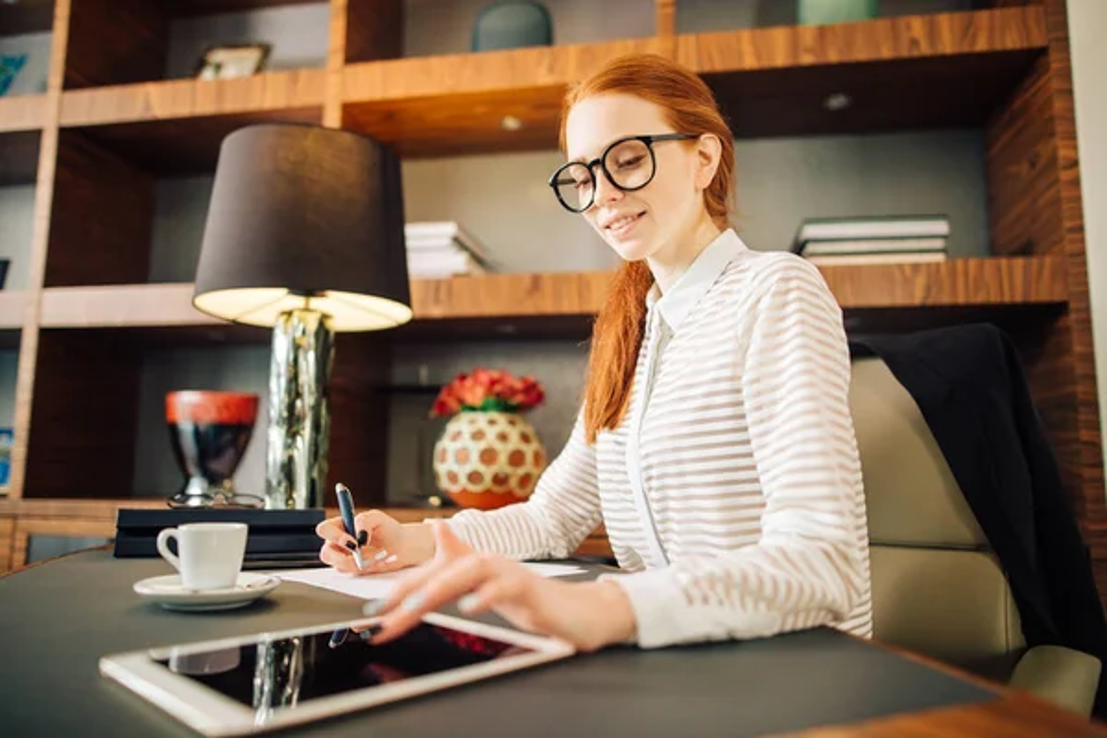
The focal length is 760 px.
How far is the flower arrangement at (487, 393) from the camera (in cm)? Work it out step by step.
Opposite edges: (436, 396), (545, 391)
Real size ≈ 26.6 cm
Size in the image = √((545 − 436)² + (396 − 391)²) = 109 px
Distance from the camera = focal length × real size / size in the image = 760 × 26.6 / 109 = 185.5 cm
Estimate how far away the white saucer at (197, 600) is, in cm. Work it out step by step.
Opposite edges: (132, 586), (280, 585)
Real size ≈ 12.8 cm
Size in the image = √((280 − 132)² + (586 − 585)²) = 148 px
Distance from the camera = focal length × real size / size in the image = 760 × 12.8 / 148 = 65.7 cm
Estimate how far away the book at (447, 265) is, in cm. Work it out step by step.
Opposite edges: (409, 272), (485, 268)
Real size ≈ 18.9 cm
Size in the image = √((485 − 409)² + (272 − 268)²) = 76 px
Distance from the camera = focal length × real size / size in the image = 760 × 18.9 / 76 = 189.0 cm
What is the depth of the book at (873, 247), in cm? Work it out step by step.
Opposite edges: (800, 249), (946, 243)
Real size ≈ 32.9 cm
Size in the image = √((946 − 800)² + (249 − 243)²) = 146 px
Distance from the camera = focal length × real size / size in the image = 760 × 32.9 / 146 = 171.3 cm
